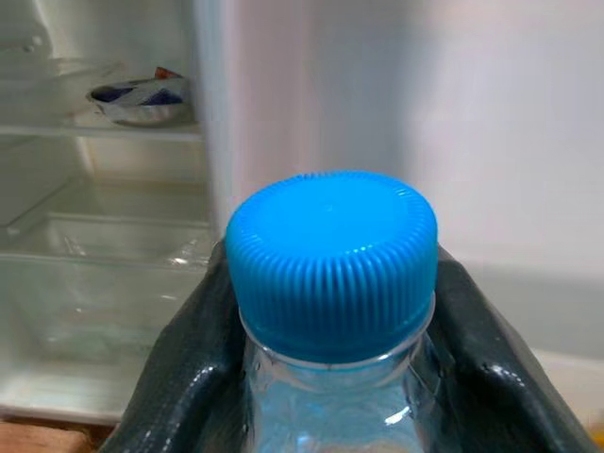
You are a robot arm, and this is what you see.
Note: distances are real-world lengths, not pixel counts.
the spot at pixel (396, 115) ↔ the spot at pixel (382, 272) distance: 16 cm.
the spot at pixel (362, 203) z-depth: 6 cm.
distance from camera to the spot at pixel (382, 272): 5 cm.
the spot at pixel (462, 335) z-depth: 6 cm.
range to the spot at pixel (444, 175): 21 cm.
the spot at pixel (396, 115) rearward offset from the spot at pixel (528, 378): 14 cm.
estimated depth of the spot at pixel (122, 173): 77 cm.
